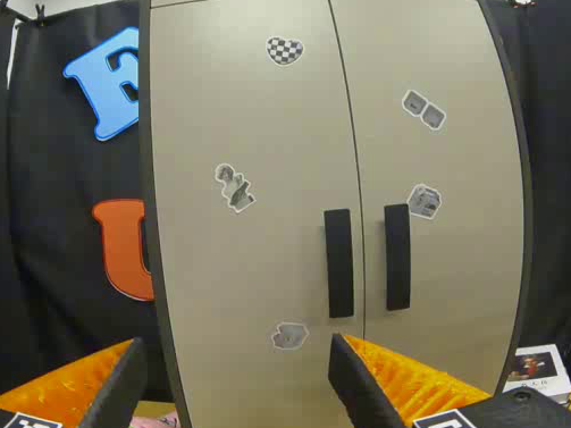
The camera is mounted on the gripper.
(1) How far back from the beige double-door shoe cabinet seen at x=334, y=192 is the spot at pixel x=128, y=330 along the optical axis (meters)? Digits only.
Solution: 0.47
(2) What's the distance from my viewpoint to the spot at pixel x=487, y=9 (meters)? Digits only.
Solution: 0.43
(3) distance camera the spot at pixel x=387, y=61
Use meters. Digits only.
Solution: 0.43
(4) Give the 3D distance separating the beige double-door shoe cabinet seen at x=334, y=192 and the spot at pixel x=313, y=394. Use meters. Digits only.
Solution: 0.32
